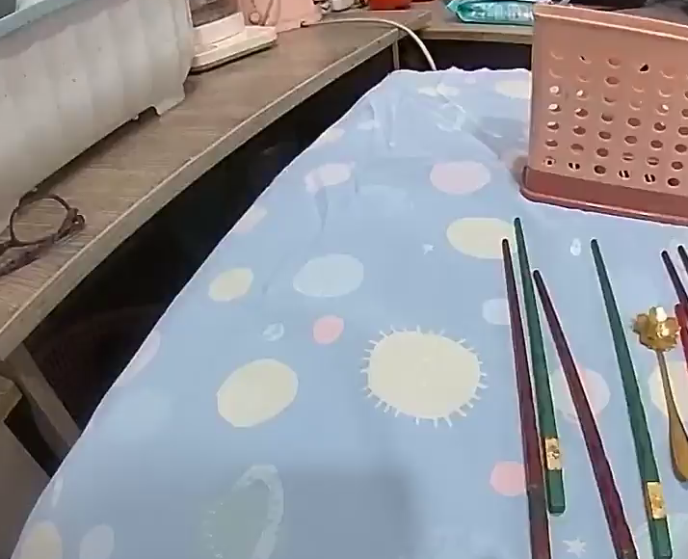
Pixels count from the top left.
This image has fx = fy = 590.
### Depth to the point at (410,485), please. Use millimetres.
261

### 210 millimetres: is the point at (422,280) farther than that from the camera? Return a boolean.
True

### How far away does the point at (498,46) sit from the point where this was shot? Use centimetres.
88.9

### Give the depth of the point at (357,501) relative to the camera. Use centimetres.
25.8

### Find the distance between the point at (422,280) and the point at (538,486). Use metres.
0.166

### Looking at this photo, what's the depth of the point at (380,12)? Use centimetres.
93.8

